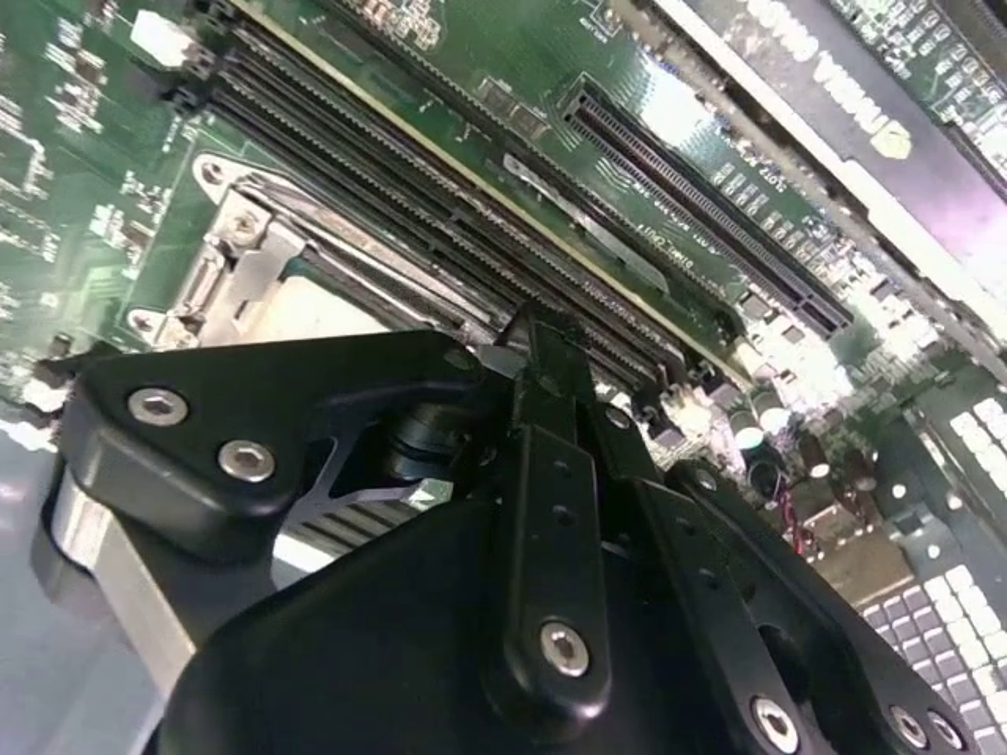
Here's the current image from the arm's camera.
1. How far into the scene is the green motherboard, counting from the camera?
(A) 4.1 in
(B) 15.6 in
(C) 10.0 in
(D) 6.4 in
D
